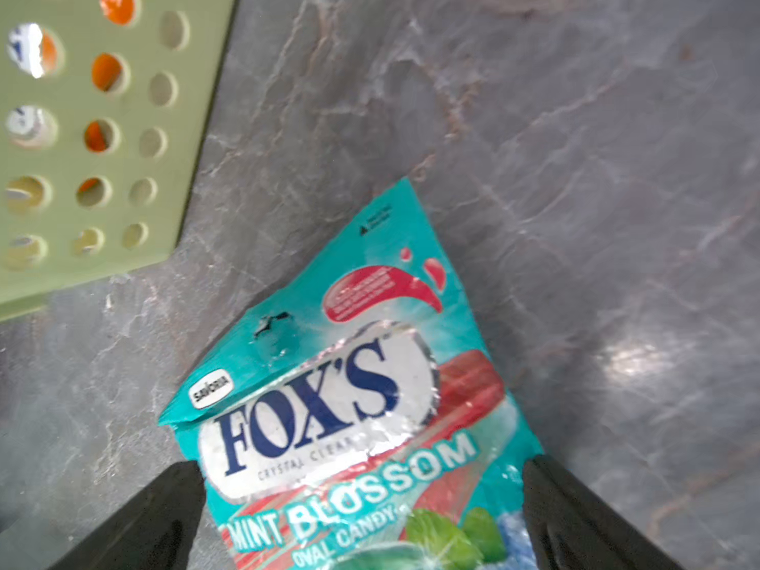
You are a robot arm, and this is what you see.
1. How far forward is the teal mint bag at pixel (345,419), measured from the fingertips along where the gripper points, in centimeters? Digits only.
1.6
